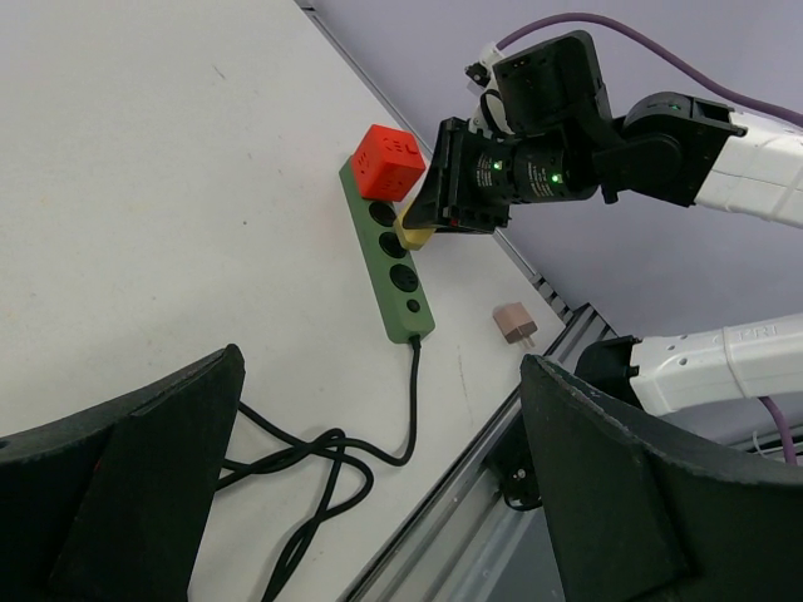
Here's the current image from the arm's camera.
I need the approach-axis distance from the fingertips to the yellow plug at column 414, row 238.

~0.311 m.

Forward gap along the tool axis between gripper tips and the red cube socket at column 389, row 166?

~0.379 m.

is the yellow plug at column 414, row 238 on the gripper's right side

Yes.

